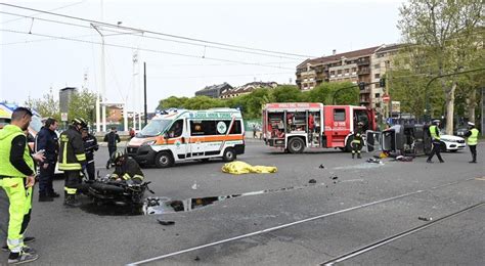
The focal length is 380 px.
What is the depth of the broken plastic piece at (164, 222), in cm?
628.1
